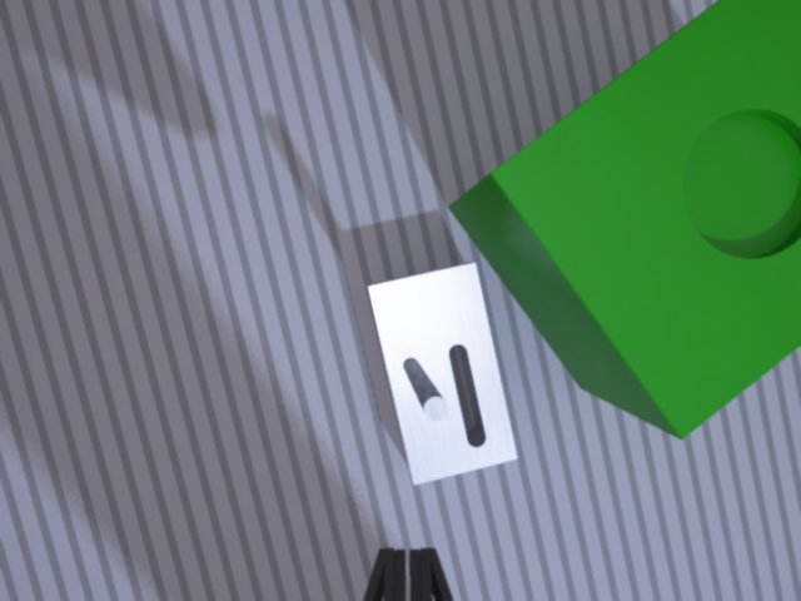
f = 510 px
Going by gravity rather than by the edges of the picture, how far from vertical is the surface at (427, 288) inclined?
90°.
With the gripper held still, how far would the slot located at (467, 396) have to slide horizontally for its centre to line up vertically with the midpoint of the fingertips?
3.6 centimetres.
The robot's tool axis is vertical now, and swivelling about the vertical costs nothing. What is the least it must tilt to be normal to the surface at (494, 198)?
90°.
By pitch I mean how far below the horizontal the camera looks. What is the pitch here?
85°.
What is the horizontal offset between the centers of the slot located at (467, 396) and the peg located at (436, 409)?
2.6 centimetres.
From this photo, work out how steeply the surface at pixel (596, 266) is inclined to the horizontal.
0°.
